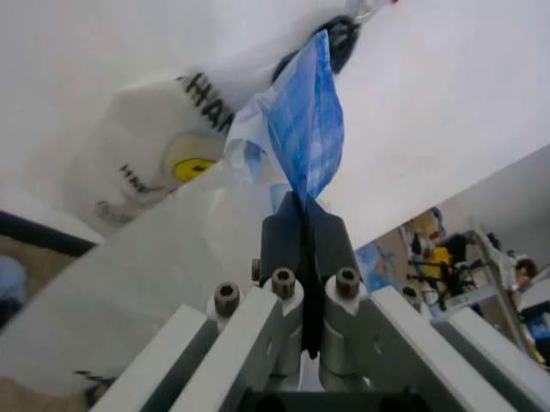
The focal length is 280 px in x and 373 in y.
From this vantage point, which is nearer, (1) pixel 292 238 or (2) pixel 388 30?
(1) pixel 292 238

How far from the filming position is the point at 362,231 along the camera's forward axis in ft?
2.39

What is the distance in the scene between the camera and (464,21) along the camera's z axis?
372 millimetres

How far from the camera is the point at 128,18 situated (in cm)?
30.4

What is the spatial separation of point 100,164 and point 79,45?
0.390 ft

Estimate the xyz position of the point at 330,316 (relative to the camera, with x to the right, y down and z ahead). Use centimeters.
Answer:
(1.7, 2.6, 8.6)

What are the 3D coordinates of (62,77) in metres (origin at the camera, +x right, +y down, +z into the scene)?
(-0.257, -0.117, 0.335)

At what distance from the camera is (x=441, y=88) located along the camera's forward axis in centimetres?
44.3

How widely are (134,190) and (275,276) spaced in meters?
0.37

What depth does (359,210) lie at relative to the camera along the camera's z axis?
65.7 centimetres

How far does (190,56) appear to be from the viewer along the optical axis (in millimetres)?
342

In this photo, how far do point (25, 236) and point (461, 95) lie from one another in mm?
796

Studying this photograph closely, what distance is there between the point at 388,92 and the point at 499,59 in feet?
0.56

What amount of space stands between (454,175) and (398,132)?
0.22 metres

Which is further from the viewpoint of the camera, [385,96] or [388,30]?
[385,96]

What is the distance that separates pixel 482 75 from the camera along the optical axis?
438 mm

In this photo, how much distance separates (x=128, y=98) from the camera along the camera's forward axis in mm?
362

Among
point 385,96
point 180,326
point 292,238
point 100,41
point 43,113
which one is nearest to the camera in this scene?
point 180,326

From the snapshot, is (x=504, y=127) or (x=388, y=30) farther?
(x=504, y=127)

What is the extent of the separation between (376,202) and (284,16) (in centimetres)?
41.9

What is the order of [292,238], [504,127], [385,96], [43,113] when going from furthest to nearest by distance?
[504,127], [385,96], [43,113], [292,238]

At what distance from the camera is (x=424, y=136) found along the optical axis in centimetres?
51.4

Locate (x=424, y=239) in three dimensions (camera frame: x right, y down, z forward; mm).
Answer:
(2285, 376, 4225)
